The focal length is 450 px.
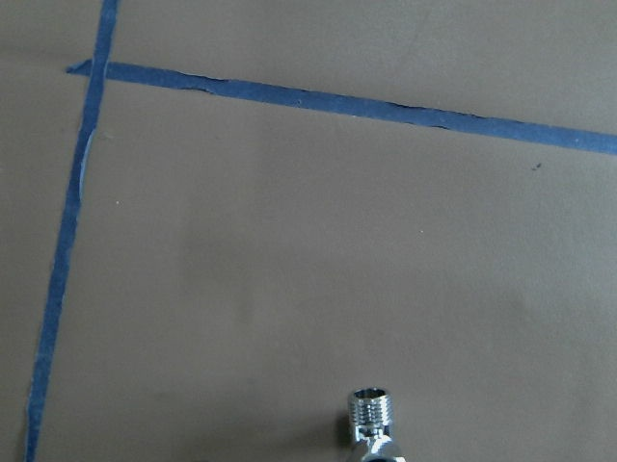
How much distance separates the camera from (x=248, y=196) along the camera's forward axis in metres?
0.24

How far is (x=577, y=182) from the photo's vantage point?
0.764ft

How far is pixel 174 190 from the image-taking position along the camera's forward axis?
0.24m

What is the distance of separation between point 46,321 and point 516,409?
257mm

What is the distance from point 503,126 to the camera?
23.5 cm

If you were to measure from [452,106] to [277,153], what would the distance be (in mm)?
97

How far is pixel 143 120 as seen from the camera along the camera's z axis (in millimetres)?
246

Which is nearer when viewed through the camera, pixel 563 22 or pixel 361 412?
pixel 361 412

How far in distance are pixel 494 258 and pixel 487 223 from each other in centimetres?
1.9

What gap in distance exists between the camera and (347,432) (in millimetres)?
236

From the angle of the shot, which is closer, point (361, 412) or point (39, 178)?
point (361, 412)

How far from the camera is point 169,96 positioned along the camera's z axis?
0.24m

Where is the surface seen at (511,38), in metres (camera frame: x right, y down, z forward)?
(0.107, -0.102, 0.237)

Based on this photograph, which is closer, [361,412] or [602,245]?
[361,412]

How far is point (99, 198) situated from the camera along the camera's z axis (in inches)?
9.69

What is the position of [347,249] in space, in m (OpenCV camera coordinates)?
(0.020, 0.011, 0.238)

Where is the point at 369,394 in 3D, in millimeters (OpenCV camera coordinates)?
(28, 76, 206)

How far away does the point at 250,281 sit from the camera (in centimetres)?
24.1

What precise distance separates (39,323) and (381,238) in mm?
194

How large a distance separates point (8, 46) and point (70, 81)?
4.3 centimetres

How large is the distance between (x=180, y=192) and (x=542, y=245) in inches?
7.66
